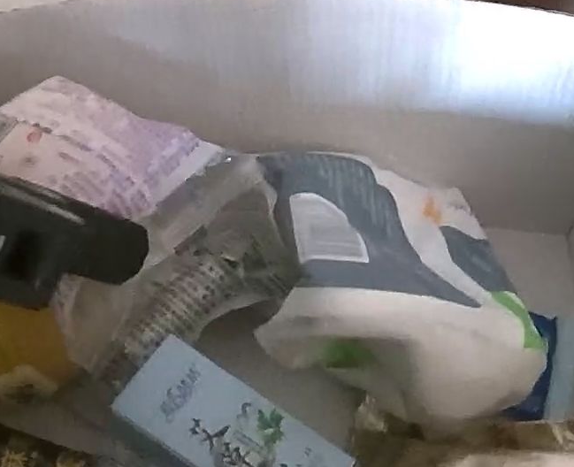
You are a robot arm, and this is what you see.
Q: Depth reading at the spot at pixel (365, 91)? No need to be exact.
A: Looks like 24 centimetres.
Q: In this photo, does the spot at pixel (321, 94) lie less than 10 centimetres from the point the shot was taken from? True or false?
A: False
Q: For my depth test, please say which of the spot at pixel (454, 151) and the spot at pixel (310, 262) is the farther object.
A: The spot at pixel (454, 151), by depth.
